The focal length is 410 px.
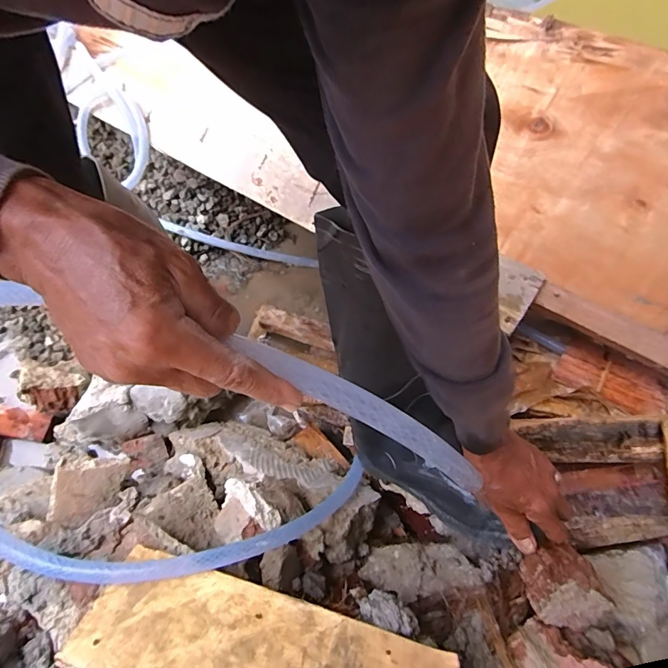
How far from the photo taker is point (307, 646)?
37.1 centimetres

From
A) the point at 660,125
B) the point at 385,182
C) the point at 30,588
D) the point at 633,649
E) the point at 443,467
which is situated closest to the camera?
the point at 385,182

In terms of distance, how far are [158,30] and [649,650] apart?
662 millimetres

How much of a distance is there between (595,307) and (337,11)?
0.609m

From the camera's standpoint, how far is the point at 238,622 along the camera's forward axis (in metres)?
0.385

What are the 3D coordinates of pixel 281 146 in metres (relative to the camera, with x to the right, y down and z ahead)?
(-0.100, -0.353, 0.773)

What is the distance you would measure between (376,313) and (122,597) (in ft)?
1.219

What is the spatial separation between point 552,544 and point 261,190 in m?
0.718

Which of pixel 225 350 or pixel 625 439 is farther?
pixel 625 439

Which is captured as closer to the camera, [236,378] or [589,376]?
[236,378]

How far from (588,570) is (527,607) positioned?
7.3 centimetres

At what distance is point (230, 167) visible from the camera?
825mm

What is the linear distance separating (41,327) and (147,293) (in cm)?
88.6

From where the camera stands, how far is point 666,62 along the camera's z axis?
589 millimetres

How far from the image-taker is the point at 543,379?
0.636 m

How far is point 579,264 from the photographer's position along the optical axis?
68.6 cm

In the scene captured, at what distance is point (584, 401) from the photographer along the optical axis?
583mm

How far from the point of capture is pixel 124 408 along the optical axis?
0.697 meters

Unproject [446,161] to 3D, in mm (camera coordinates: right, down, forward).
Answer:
(56, -85, 204)

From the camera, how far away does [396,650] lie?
372 mm

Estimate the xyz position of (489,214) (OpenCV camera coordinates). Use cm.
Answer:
(9.5, -7.3, 25.2)

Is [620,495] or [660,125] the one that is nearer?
[620,495]

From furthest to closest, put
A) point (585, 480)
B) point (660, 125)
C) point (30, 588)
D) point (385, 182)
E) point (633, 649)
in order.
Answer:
point (660, 125), point (585, 480), point (633, 649), point (30, 588), point (385, 182)
